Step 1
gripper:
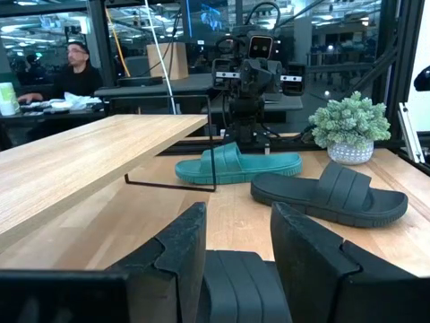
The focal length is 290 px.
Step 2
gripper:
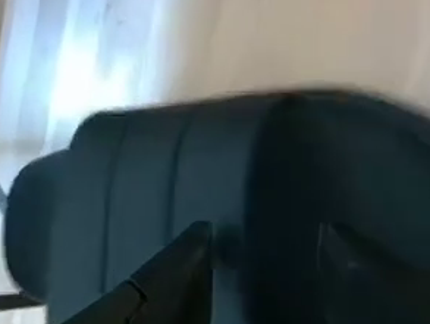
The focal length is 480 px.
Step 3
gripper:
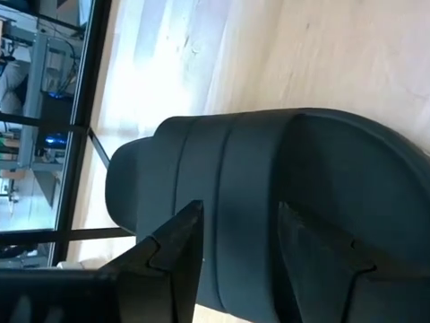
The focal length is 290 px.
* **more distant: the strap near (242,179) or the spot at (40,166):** the spot at (40,166)
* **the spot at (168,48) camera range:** 24.8cm
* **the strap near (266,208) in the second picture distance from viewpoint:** 11.1cm
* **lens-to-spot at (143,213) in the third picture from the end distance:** 48.8cm
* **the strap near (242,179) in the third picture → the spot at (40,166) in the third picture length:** 336.2cm
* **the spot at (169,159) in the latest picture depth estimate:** 13.2cm
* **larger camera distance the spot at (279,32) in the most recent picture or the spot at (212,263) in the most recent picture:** the spot at (279,32) in the most recent picture
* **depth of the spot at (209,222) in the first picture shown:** 45.0cm
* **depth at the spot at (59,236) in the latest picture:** 21.6cm
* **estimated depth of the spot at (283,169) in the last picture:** 10.6cm
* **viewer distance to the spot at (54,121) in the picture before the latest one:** 28.0cm
